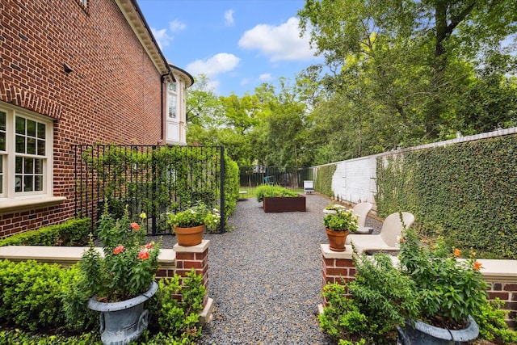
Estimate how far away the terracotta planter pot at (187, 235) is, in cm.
228.9
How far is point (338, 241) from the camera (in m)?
2.23
